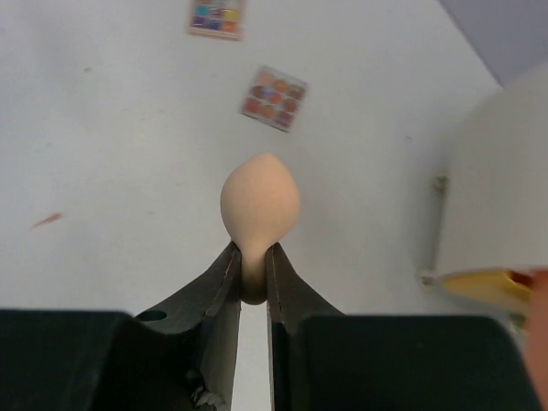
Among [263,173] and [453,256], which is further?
[453,256]

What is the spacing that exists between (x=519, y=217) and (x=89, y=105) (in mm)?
447

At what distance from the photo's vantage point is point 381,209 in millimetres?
433

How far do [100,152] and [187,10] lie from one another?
0.22m

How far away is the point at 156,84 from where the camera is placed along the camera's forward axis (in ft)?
1.45

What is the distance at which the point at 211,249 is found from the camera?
15.65 inches

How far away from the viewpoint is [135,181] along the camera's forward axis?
16.07 inches

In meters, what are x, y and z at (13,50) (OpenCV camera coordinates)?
(-0.318, -0.189, 0.434)

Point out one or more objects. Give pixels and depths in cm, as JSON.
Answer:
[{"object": "peach sponge", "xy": [260, 197], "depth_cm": 14.1}, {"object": "cream drawer box", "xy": [505, 160], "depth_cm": 27.9}, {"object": "tabletop", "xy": [87, 150], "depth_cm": 41.1}]

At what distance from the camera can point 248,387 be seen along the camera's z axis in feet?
1.20

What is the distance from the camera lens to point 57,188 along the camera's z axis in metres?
0.40

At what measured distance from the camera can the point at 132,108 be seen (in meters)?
0.43

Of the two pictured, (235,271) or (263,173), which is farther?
(263,173)

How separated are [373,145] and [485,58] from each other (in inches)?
8.81

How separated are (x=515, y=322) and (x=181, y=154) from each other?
0.40m

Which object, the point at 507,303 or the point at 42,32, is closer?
the point at 507,303

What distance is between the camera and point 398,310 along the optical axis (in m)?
0.40

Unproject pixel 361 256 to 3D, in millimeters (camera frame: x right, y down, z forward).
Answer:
(101, 58, 415)
